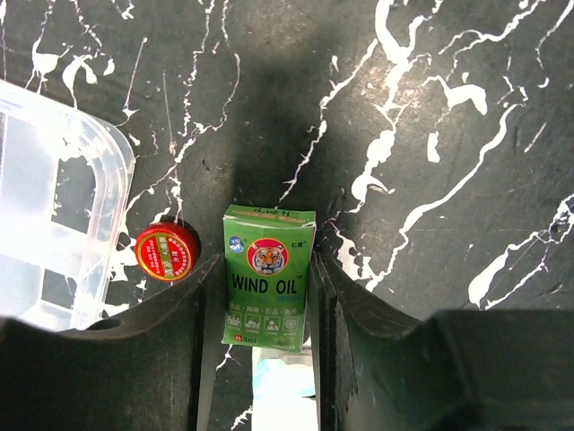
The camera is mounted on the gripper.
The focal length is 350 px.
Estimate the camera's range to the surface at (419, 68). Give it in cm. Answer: 12.1cm
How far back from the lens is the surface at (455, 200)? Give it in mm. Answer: 138mm
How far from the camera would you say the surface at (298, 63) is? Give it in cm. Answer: 12.3cm
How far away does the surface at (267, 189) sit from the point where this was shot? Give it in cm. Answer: 14.1cm
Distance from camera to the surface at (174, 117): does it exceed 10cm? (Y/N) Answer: Y
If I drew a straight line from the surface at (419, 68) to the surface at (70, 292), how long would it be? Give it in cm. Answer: 17.8cm
